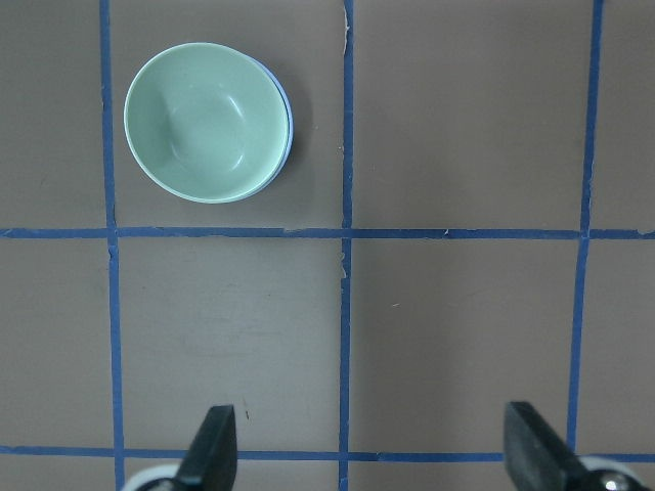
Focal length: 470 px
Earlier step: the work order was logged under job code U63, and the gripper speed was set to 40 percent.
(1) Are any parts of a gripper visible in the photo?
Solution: Yes, at the bottom edge.
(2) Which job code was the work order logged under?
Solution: The work order was logged under job code U63.
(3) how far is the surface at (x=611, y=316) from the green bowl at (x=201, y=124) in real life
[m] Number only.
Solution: 0.457
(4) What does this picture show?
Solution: A pale green bowl sits on a grey-brown surface marked into a grid with blue lines, with dark gripper fingers at the bottom edge.
